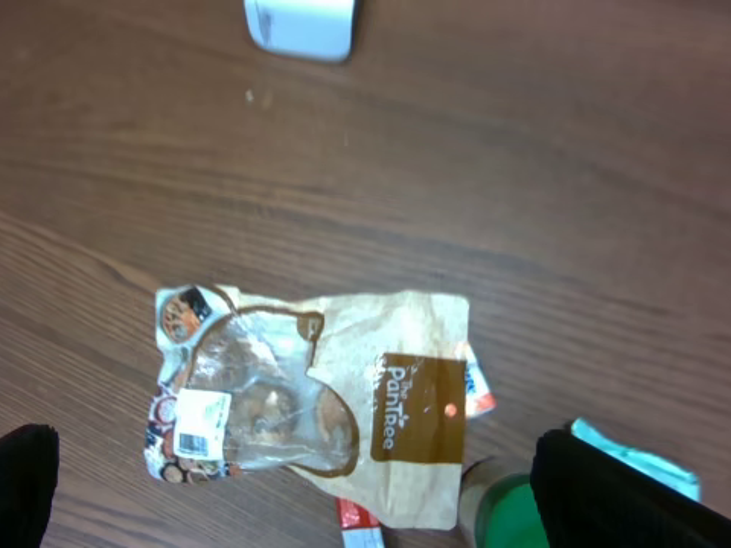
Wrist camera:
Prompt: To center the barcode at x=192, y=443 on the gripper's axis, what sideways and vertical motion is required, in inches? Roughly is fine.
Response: 3 in left and 7 in down.

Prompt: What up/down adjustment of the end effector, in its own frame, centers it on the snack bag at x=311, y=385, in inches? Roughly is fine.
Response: 6 in down.

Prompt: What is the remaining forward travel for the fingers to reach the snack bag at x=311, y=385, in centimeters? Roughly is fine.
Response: About 21 cm.

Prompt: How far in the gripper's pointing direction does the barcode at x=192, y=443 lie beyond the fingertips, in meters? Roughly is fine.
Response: About 0.19 m.

